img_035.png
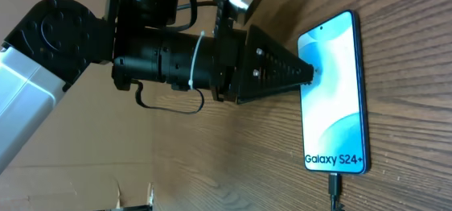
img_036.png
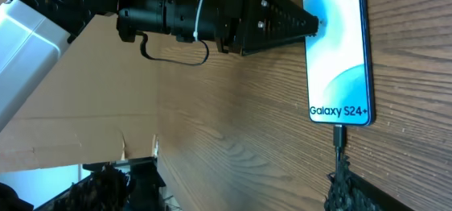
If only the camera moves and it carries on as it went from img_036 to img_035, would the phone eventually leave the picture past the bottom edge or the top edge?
the bottom edge

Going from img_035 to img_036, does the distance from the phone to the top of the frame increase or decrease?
decrease

